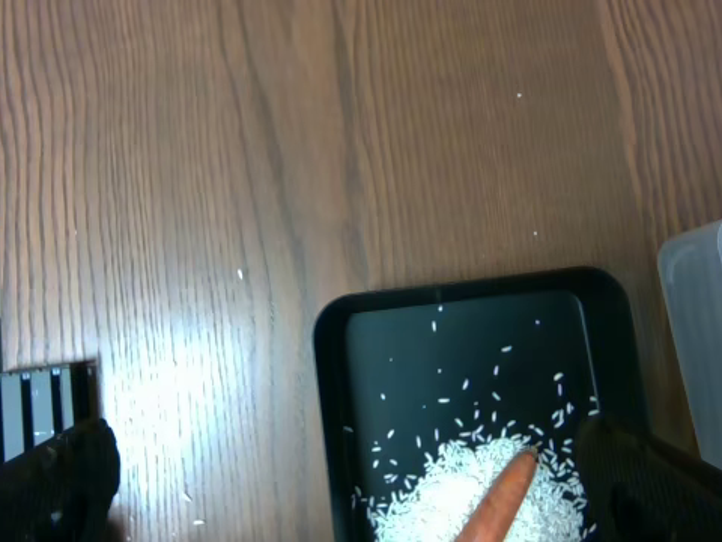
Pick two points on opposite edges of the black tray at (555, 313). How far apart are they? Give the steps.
Real size ≈ 19.0 cm
Edges: (324, 421), (641, 384)
Apparent size = √((641 - 324)² + (421 - 384)²) = 319 px
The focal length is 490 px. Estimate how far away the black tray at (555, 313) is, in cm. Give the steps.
Distance = focal length · real size / apparent size = 490 · 19.0 / 319 = 29.2 cm
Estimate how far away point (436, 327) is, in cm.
32.4
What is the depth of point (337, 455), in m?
0.31
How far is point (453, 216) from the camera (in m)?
0.33
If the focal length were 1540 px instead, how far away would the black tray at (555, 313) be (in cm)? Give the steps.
Distance = focal length · real size / apparent size = 1540 · 19.0 / 319 = 91.7 cm
